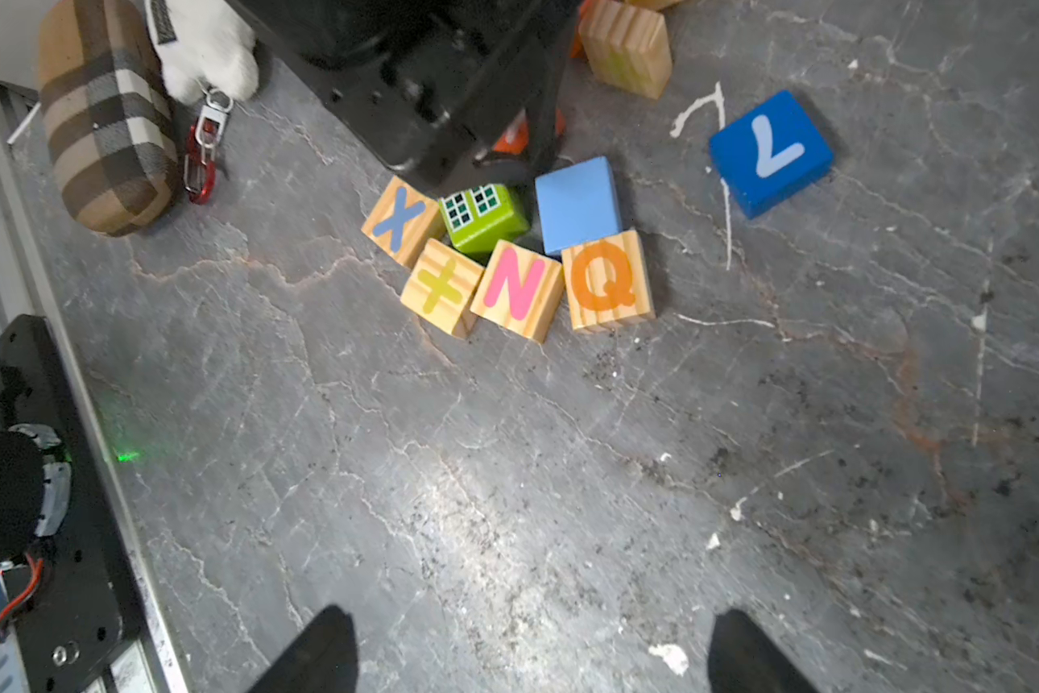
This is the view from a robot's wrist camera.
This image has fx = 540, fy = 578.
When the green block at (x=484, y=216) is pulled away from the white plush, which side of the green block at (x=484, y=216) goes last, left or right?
left

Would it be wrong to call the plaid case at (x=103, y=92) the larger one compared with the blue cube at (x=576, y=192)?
no

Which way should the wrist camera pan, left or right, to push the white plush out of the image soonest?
right

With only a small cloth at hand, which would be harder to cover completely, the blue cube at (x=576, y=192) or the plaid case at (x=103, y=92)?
the plaid case

